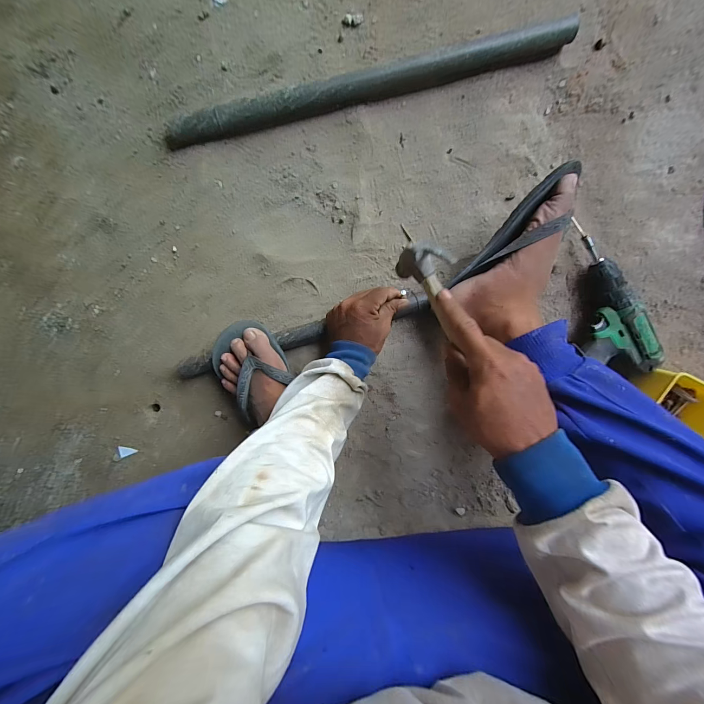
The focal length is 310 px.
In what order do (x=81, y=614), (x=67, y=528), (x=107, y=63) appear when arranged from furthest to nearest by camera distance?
(x=107, y=63) > (x=67, y=528) > (x=81, y=614)

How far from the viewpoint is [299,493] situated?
0.27 meters

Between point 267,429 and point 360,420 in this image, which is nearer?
point 267,429

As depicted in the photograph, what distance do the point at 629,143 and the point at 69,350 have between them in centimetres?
92.2

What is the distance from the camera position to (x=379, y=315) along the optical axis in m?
0.44

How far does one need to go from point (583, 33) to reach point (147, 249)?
2.352ft

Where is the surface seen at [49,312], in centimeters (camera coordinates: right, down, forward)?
(-45.6, -6.0, 47.8)

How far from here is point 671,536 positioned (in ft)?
0.99

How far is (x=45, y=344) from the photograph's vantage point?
48.6 centimetres

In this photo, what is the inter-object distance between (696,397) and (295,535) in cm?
64.4

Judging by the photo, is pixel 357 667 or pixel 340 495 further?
pixel 340 495

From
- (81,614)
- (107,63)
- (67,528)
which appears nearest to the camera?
(81,614)

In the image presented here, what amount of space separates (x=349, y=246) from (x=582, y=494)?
16.23 inches

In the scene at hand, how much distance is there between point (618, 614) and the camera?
0.22 m

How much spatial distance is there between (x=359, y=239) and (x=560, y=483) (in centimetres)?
39.7

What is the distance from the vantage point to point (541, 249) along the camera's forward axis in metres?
0.39

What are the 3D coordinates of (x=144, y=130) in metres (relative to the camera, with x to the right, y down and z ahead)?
(-0.297, -0.319, 0.456)

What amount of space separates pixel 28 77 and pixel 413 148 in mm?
541

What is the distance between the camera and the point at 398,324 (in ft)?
1.70

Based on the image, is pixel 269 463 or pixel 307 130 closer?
pixel 269 463

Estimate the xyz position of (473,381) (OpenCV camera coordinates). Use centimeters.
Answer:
(11.2, 2.7, 28.9)

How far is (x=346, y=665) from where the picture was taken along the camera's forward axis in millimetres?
260

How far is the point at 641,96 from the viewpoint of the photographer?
47.0 cm
